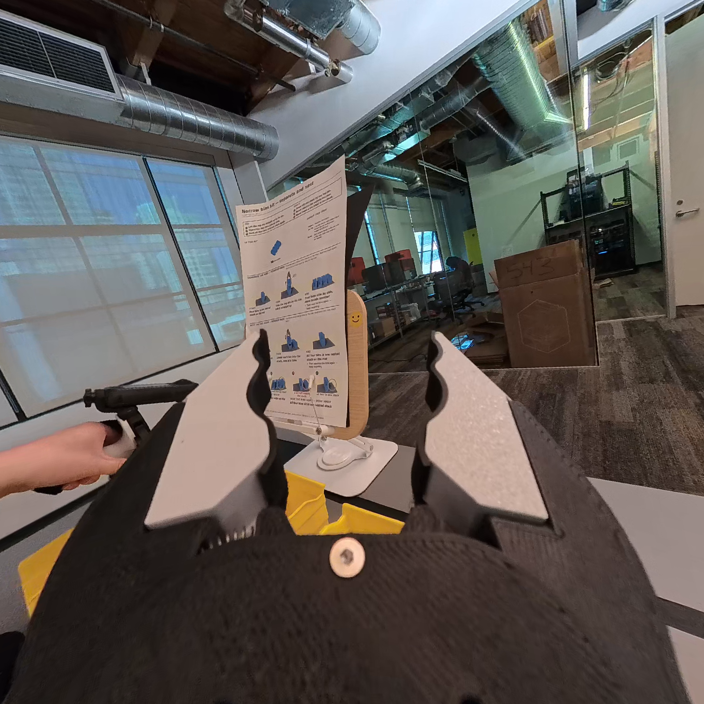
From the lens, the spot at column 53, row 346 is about 234 centimeters away.
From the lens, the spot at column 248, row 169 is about 338 centimeters away.
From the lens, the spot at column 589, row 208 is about 476 centimeters away.
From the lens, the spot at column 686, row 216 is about 262 centimeters away.
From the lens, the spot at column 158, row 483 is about 7 centimeters away.
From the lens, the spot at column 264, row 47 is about 281 centimeters away.
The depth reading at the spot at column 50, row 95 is 181 centimeters.
